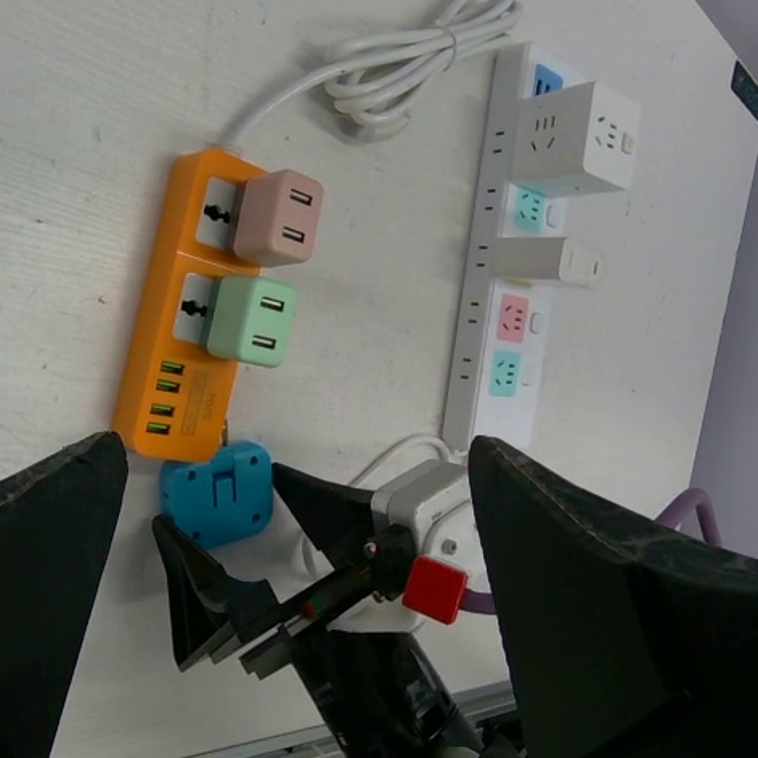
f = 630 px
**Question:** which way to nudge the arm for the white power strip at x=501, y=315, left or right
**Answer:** Hmm, right.

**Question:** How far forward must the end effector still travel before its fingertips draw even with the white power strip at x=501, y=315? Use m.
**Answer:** Approx. 0.251 m.

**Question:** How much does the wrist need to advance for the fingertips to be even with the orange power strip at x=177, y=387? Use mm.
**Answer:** That'd be 117 mm.

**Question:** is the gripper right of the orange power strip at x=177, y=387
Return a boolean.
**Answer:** True

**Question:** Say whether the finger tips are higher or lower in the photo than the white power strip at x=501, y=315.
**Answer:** The finger tips are lower in the photo.

